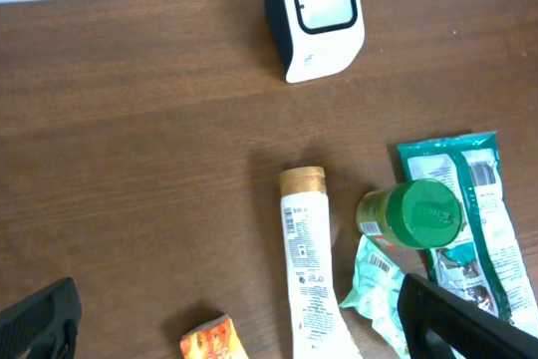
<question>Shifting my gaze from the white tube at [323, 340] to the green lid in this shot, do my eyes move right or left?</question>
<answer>right</answer>
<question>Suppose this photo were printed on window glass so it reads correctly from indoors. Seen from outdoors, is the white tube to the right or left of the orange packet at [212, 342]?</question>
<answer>left</answer>
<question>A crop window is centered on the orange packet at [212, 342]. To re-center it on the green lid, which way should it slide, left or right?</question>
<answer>right</answer>
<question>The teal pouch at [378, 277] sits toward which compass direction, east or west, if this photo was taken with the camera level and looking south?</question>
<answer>west</answer>
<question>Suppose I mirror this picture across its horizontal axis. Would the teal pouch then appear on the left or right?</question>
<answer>right</answer>
